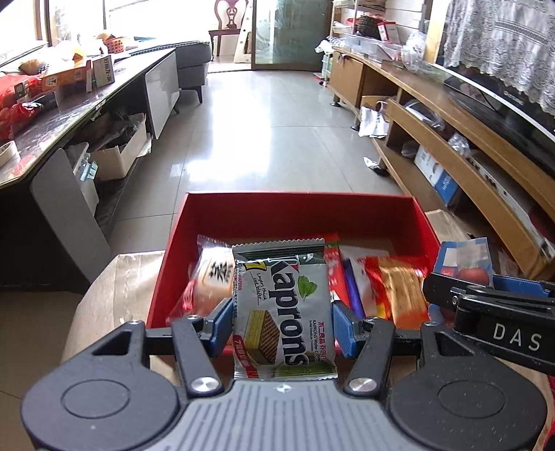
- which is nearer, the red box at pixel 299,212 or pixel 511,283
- Pixel 511,283 is closest.
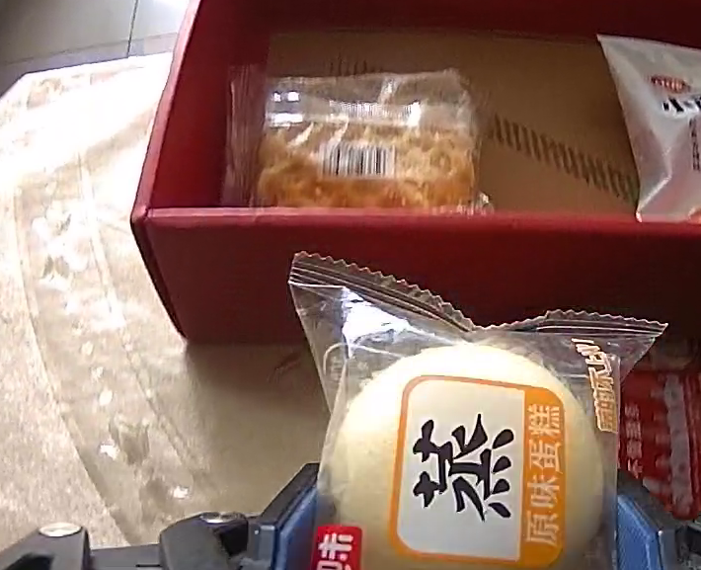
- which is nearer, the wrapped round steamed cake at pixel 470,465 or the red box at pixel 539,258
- The wrapped round steamed cake is closest.
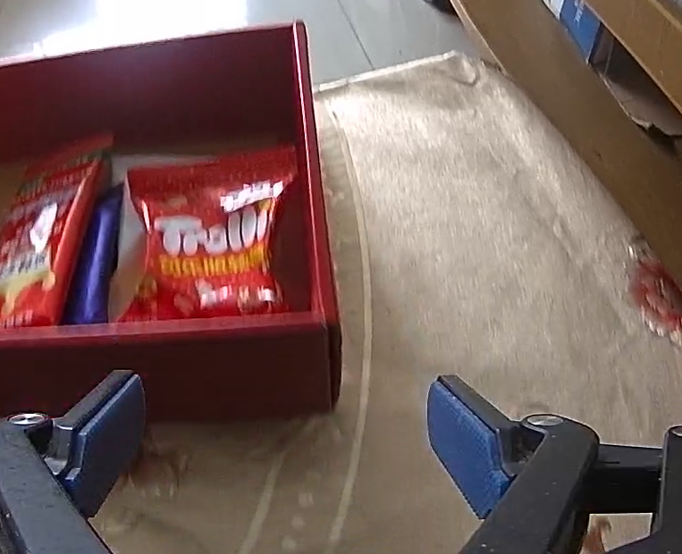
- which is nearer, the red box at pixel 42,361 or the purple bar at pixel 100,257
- The red box is closest.
